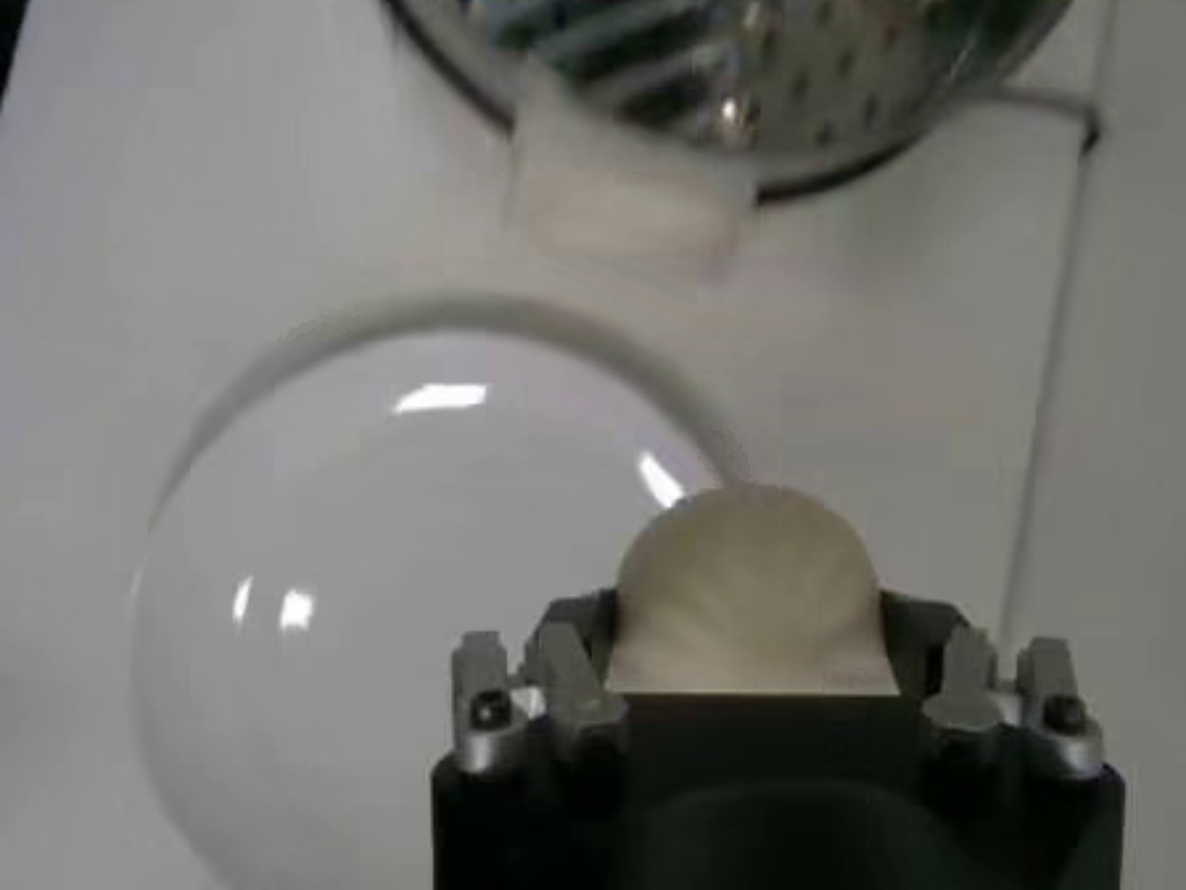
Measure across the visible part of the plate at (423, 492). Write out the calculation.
Physical span ~ 31.2 cm
Edge pixels: (188, 839), (545, 345)
Span in the image = sqrt((545 - 188)**2 + (839 - 345)**2) = 609 px
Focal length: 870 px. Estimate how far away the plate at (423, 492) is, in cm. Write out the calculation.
Distance from the camera = focal length * physical span / span in the image = 870 * 31.2 / 609 = 44.6 cm
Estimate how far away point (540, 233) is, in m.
0.479
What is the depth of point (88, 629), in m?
0.430
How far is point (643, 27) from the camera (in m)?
0.379
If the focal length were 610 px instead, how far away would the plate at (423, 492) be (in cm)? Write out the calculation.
Distance from the camera = focal length * physical span / span in the image = 610 * 31.2 / 609 = 31.3 cm
